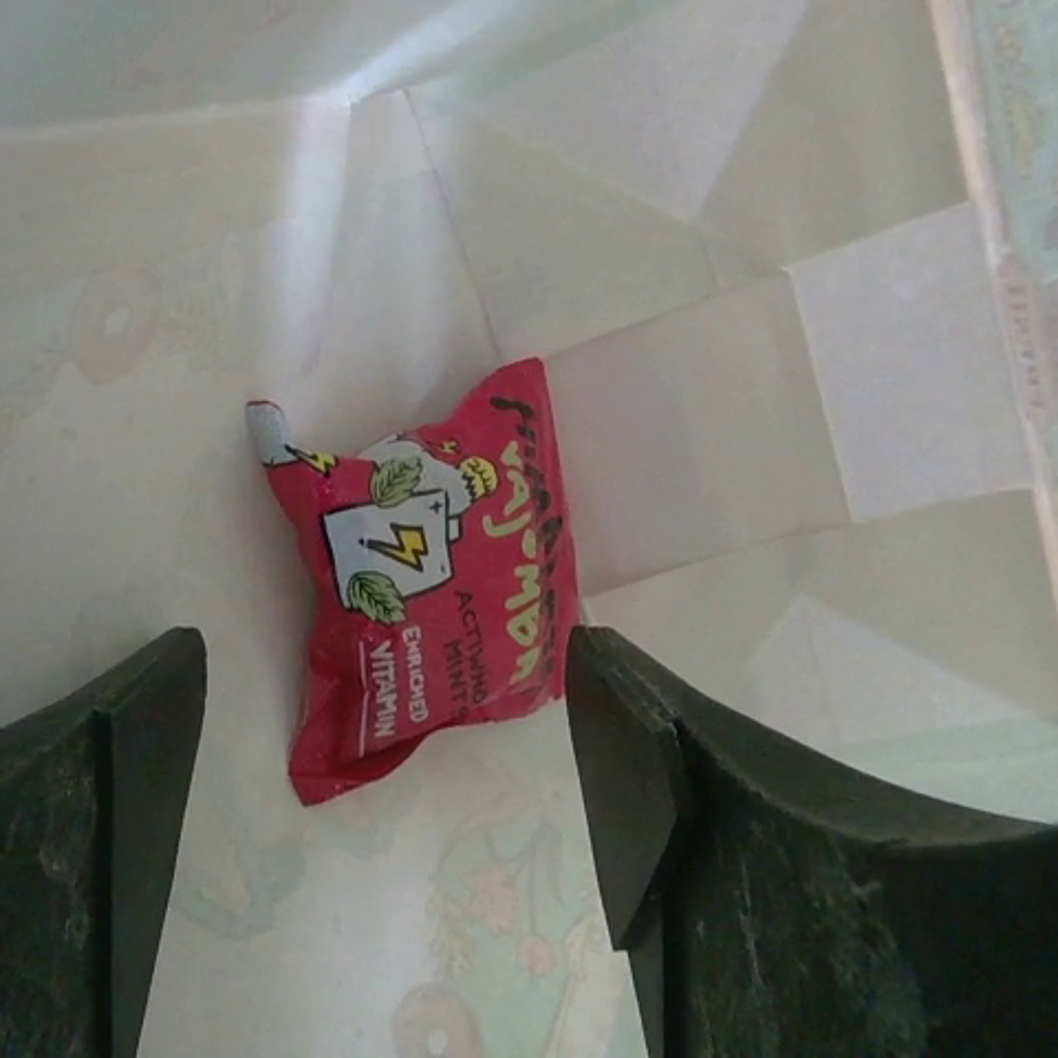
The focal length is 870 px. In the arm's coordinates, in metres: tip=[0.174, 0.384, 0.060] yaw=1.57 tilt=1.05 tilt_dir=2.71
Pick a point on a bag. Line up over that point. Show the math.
Bag: at (433, 538)
Spot straight below the gripper: (261, 624)
Gap right in the picture: about 0.033 m
Gap up in the picture: about 0.018 m
Picture right, in the arm's axes = (cos(yaw), sin(yaw)) = (cos(1.57), sin(1.57)) = (0.001, 1.000)
Picture up, in the arm's axes = (-sin(yaw), cos(yaw)) = (-1.000, 0.001)
Move = gap right * picture right + gap up * picture up = 0.033 * (0.001, 1.000) + 0.018 * (-1.000, 0.001) = (-0.018, 0.033) m
New position = tip + move = (0.174, 0.384) + (-0.018, 0.033) = (0.156, 0.417) m
Distance to move = sqrt((-0.018)^2 + 0.033^2) = 0.038 m
Lined up already (within 0.02 m)? 0.038 >= 0.02, so no
